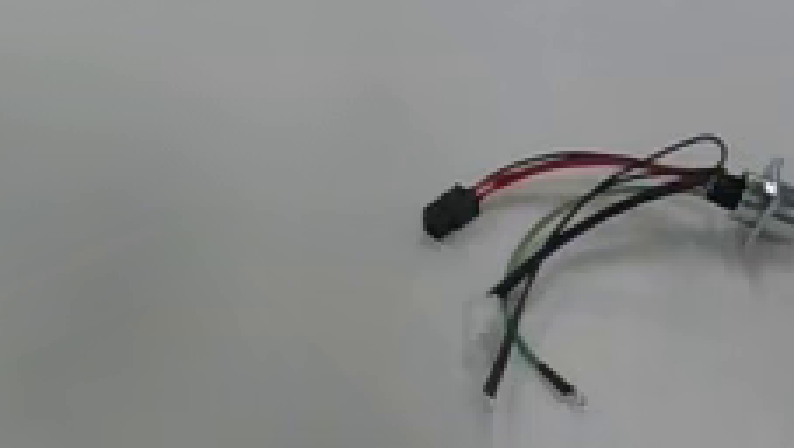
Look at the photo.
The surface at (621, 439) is 0.0 centimeters above the work surface.
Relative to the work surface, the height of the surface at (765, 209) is 1.7 centimeters.
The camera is 45.2 centimeters above the work surface.
